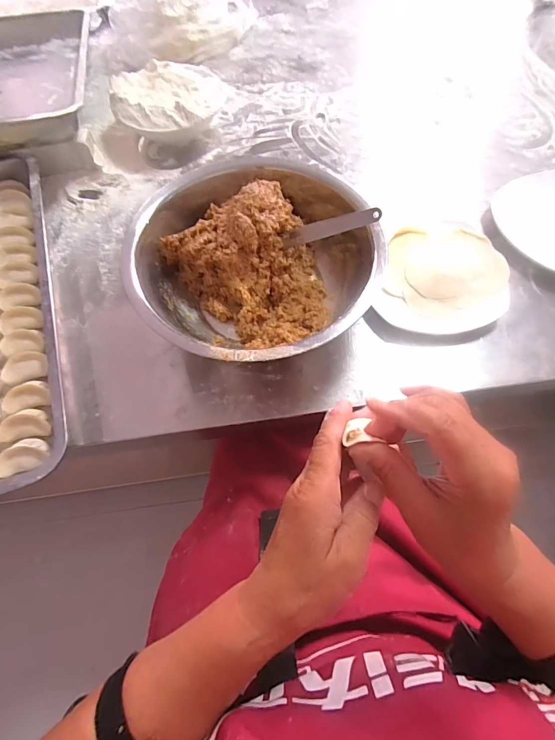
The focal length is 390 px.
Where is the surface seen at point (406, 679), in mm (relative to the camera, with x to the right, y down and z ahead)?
(75, 180, 225)

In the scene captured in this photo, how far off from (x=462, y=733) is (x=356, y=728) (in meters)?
0.054

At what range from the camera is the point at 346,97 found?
0.671 meters

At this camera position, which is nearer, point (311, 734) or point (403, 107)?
point (311, 734)

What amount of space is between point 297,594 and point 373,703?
7.4 cm

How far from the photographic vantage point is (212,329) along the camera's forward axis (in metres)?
0.474

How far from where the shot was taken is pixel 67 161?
0.586 meters

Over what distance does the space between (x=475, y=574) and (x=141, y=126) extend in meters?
0.667

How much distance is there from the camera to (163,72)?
62.7cm

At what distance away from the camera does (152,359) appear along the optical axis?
46.2cm

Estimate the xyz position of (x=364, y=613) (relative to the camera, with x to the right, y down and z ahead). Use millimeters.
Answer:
(69, 193, 306)

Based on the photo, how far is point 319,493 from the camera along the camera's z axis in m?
0.237

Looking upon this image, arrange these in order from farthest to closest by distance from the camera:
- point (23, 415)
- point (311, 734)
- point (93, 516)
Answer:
1. point (93, 516)
2. point (23, 415)
3. point (311, 734)

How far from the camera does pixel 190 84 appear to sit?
0.619 meters

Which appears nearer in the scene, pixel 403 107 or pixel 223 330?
pixel 223 330

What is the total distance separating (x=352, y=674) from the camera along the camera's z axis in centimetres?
24.0

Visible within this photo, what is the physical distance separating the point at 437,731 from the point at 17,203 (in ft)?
2.303

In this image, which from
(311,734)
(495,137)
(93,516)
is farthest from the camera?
(93,516)

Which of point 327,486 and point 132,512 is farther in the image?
point 132,512

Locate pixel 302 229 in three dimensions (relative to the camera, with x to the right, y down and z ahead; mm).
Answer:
(28, -158, 436)

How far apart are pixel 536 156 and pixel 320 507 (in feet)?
2.261

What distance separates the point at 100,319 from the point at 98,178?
26.1 centimetres

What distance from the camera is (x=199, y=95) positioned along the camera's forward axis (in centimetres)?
60.0
